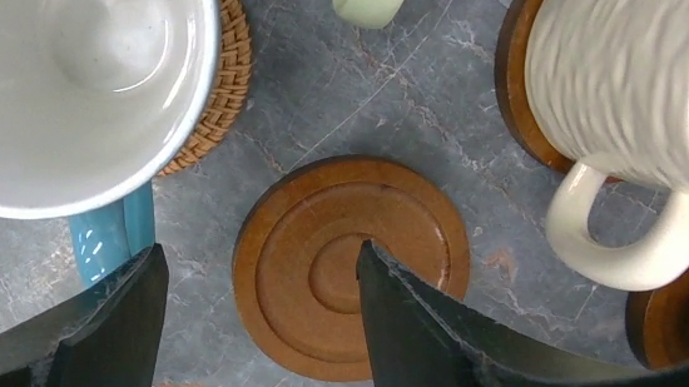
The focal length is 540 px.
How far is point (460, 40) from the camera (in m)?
0.230
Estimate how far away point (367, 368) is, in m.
0.262
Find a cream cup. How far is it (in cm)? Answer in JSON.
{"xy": [660, 44], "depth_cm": 15.5}
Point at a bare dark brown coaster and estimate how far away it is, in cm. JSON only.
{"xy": [328, 257], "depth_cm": 24.6}
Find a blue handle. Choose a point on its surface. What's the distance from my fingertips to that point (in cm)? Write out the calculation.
Where the fingertips would meet: at (262, 257), depth ≈ 15.0 cm
Blue handle: at (103, 241), depth ≈ 14.3 cm
Forward = object depth − fingertip depth = 14.3 − 15.0 = -0.7 cm
Right of the fingertips ≈ -4.2 cm
Down from the fingertips ≈ -0.5 cm
Total distance = √(forward² + right² + down²) = √((-0.7)² + (-4.2)² + (-0.5)²) = 4.3 cm
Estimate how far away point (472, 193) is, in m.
0.251
